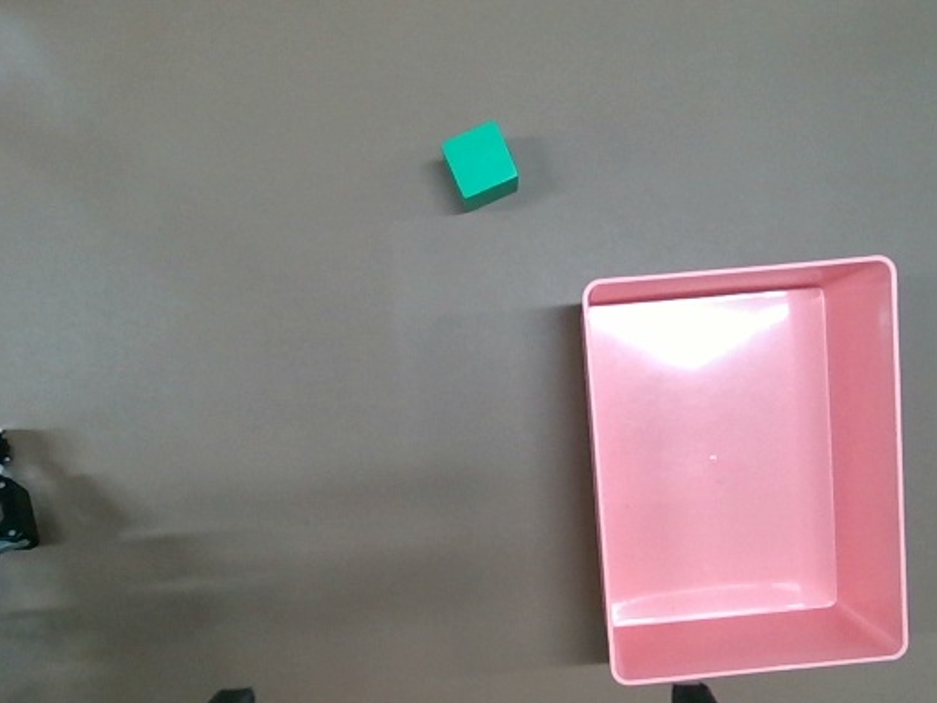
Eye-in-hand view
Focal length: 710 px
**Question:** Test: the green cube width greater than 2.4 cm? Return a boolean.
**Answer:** True

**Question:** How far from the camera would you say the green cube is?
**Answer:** It's 57.1 cm away.

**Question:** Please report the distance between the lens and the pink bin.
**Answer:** Around 63.9 cm.

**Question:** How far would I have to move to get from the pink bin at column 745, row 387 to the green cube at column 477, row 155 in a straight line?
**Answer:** Close to 30.9 cm.

